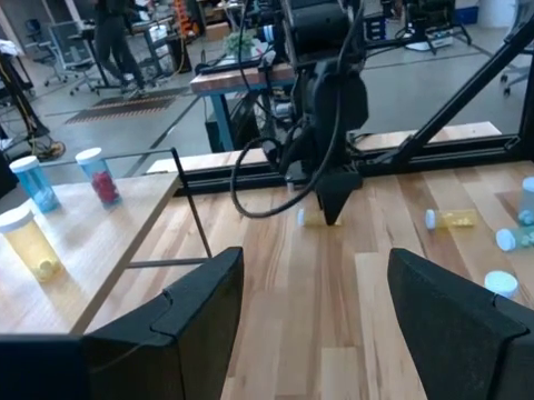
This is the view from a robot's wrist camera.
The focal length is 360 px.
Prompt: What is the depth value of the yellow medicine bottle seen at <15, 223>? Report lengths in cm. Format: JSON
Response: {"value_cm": 27}

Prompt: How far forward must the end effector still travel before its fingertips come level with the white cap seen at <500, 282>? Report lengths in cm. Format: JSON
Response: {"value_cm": 19}

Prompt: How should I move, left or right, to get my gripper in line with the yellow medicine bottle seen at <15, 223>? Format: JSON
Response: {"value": "left"}

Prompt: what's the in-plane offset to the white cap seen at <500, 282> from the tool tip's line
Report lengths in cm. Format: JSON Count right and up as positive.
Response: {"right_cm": 18, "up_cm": -13}

